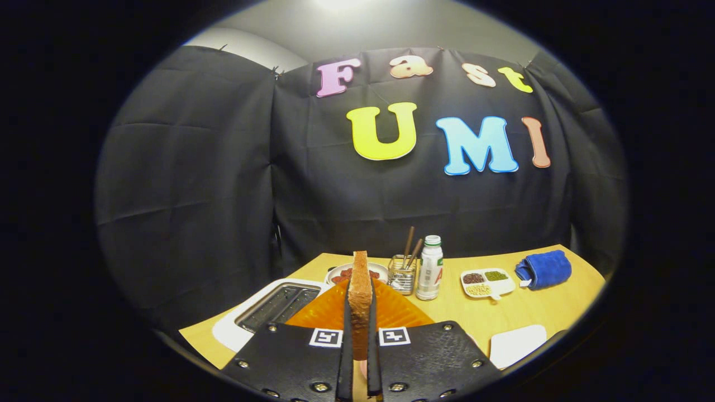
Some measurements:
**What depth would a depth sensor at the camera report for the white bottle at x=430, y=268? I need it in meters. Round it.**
about 0.38 metres

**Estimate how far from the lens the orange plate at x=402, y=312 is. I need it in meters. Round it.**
about 0.08 metres

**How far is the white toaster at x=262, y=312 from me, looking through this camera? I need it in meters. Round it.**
about 0.19 metres

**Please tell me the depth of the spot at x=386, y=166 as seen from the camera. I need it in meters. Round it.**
about 0.73 metres

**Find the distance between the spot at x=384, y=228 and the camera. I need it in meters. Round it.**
about 0.76 metres

